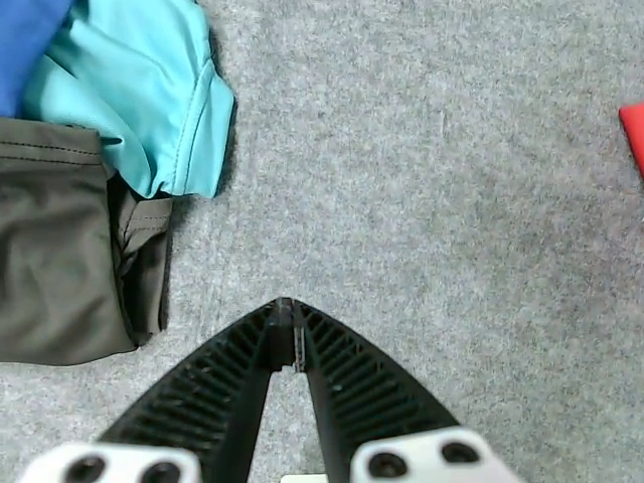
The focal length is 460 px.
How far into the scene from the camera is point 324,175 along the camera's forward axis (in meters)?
0.28

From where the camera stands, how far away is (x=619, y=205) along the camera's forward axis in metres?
0.28

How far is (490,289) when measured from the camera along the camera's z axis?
27.7 centimetres

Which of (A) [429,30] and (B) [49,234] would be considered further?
(A) [429,30]

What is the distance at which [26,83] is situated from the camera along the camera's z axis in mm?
230

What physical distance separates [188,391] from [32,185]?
0.586 feet

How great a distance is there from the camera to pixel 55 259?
242 mm

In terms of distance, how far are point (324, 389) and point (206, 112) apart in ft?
0.70

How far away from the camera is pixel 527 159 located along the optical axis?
27.8 cm

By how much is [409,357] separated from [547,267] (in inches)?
3.91

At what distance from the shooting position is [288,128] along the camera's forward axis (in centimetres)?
28.4

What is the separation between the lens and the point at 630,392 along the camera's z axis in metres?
0.27

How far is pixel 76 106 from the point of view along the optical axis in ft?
0.78

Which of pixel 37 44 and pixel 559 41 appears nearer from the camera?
pixel 37 44

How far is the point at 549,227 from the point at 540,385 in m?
0.09

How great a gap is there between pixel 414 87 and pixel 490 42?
0.05 meters

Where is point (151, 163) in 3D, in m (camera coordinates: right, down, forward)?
(-0.092, -0.043, 0.266)

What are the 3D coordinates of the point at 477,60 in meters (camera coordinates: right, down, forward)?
(0.102, -0.108, 0.282)

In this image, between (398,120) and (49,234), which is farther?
(398,120)

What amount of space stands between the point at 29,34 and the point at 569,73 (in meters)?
0.30

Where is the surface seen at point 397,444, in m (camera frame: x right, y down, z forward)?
(0.015, 0.035, 0.077)
